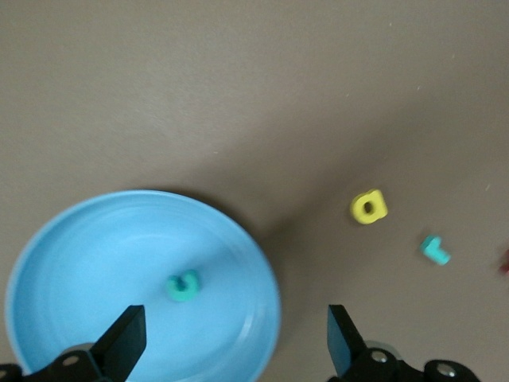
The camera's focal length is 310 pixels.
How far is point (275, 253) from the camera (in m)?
0.257
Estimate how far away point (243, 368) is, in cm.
25.4
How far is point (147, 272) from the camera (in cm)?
24.5
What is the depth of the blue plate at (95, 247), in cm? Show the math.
Real size ≈ 19.2 cm
Edge pixels: (8, 286), (277, 286)
Apparent size = 277 − 8 = 269 px
Distance = focal length × real size / apparent size = 310 × 19.2 / 269 = 22.1 cm
